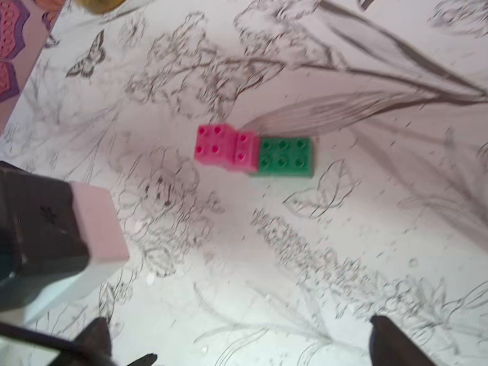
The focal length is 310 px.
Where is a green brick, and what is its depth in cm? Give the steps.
Position in the image: (287, 154)
Endpoints: (259, 156), (313, 157)
Size in pixels = √((313 - 259)² + (157 - 156)²) = 54 px
Actual size ≈ 5.0 cm
Depth = focal length × actual size / size in pixels = 310 × 5.0 / 54 = 28.7 cm
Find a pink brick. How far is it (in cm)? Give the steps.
Position in the image: (216, 137)
Endpoints: (196, 141), (235, 147)
Size in pixels = √((235 - 196)² + (147 - 141)²) = 39 px
Actual size ≈ 3.6 cm
Depth = focal length × actual size / size in pixels = 310 × 3.6 / 39 = 28.6 cm
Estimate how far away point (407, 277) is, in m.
0.240
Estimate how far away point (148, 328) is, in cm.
31.7
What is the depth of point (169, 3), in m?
0.449
